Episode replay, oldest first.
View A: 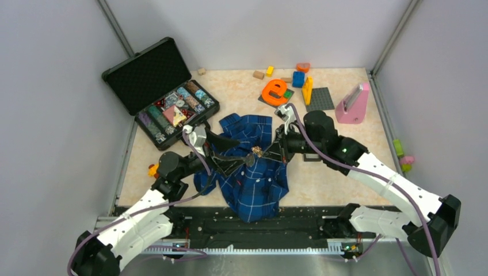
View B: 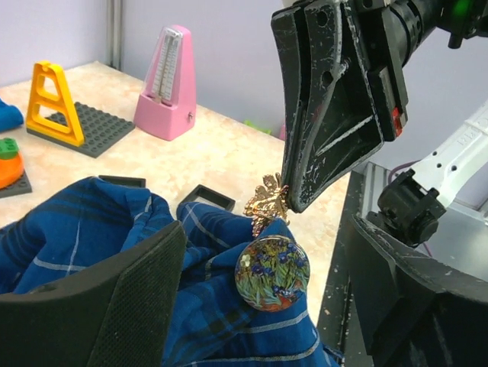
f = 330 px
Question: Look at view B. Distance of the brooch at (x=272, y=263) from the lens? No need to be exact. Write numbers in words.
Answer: One hundred seventy-eight millimetres

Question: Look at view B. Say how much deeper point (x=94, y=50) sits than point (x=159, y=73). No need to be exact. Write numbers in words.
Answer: Two hundred thirty-two millimetres

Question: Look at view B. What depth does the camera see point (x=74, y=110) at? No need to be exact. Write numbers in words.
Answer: Five hundred fifty millimetres

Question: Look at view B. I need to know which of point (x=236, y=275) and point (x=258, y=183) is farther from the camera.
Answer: Point (x=258, y=183)

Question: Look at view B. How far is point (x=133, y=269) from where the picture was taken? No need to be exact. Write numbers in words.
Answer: Ninety-two millimetres

